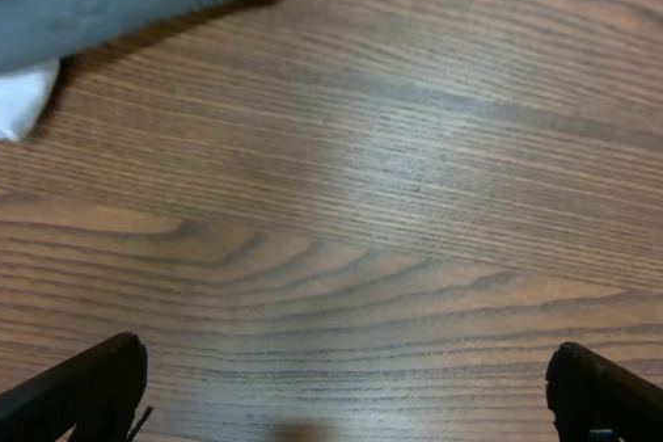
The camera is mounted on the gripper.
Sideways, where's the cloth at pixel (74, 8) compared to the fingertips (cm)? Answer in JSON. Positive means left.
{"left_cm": 11.3}
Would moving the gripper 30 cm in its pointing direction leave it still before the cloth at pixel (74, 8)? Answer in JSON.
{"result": false}
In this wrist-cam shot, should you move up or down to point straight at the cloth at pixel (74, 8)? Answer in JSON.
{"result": "up"}
